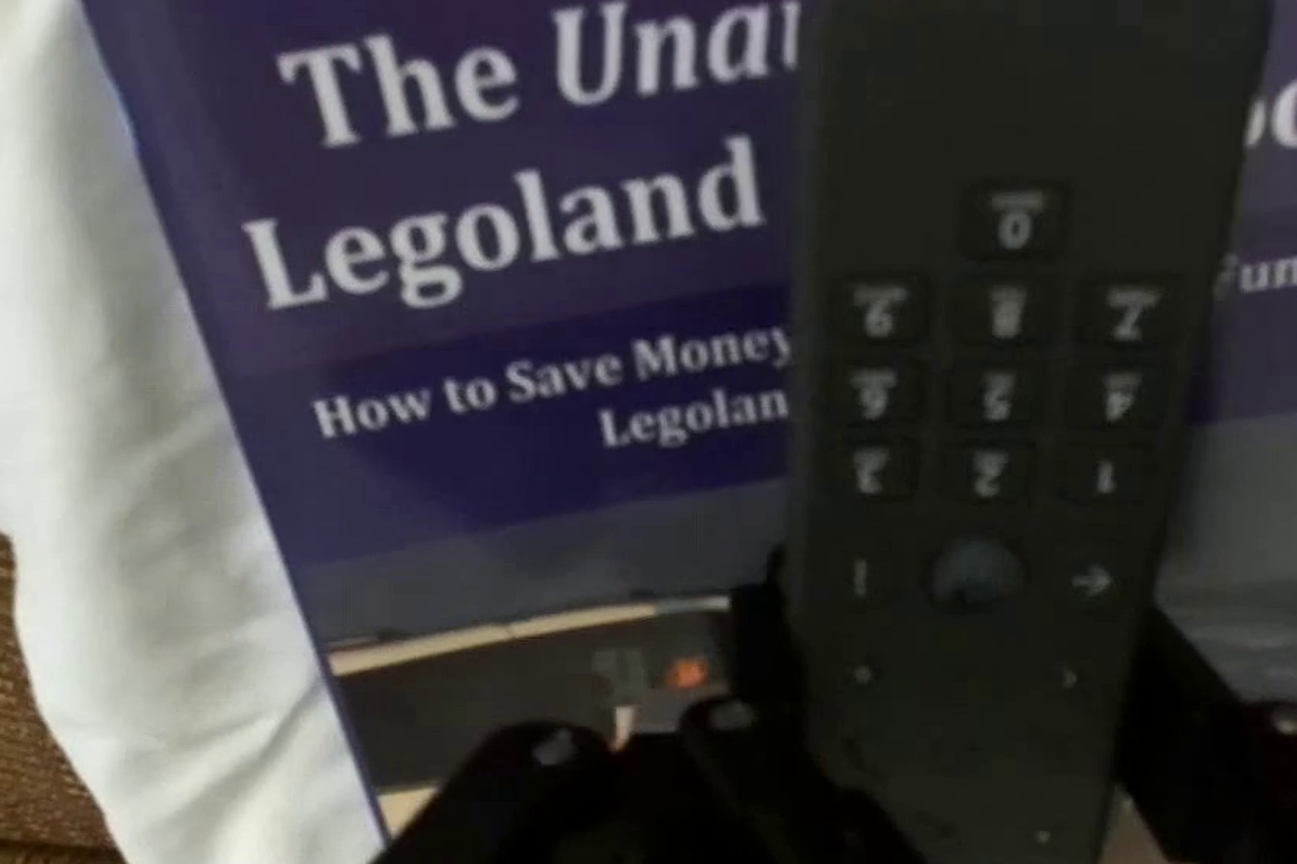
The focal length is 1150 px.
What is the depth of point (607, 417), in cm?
15.1
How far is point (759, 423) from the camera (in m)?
0.15
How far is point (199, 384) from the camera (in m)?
0.15
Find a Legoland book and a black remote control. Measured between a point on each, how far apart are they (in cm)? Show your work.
Legoland book: pixel (496, 287), depth ≈ 14.3 cm
Black remote control: pixel (1000, 443), depth ≈ 13.1 cm
Difference in the image plane ≈ 6.3 cm
Depth difference = 14.3 − 13.1 = 1.2 cm
Total distance = √(difference in the image plane² + depth difference²) = √(6.3² + 1.2²) = 6.4 cm
